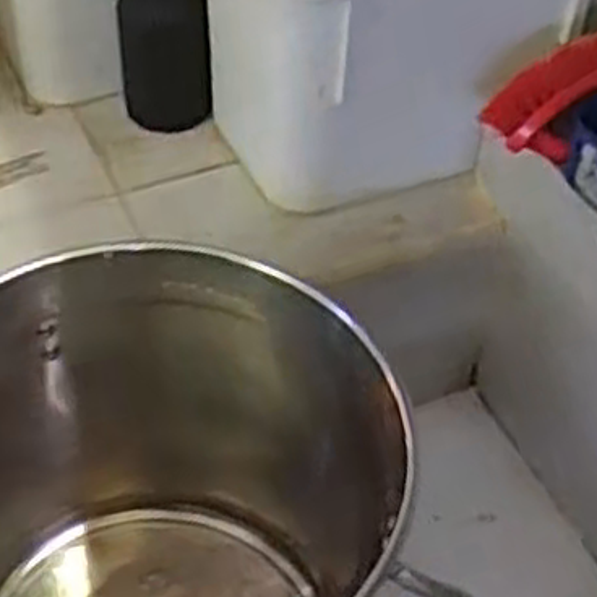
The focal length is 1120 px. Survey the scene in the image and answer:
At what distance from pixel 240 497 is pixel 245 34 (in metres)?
0.375

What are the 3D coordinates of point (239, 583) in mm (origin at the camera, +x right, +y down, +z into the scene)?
(-48, 230, 899)

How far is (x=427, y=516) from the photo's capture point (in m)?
0.969

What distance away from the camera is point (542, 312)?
0.957 metres

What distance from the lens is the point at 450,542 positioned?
0.963 metres

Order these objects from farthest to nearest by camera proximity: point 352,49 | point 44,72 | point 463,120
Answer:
point 44,72, point 463,120, point 352,49

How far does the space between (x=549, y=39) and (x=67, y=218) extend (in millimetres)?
390

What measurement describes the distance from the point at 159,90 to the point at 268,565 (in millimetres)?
416

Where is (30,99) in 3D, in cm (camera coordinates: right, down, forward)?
(-24.3, -18.0, 100.6)

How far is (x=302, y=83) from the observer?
0.815m

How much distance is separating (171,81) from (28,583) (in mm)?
439

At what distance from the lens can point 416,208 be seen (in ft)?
3.009

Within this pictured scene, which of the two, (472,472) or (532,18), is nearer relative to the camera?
(532,18)

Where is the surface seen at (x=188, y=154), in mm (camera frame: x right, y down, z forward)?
(-93, -121, 949)

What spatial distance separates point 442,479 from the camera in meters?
0.987

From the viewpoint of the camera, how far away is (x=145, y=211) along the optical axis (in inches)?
35.73

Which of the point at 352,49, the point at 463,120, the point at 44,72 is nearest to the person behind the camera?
the point at 352,49

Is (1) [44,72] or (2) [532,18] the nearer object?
(2) [532,18]

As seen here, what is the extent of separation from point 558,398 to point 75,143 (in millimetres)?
453

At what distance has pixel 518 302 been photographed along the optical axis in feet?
3.115

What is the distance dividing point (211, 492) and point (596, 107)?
425mm

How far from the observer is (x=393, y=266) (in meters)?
0.904

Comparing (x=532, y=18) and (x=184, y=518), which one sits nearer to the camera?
(x=532, y=18)
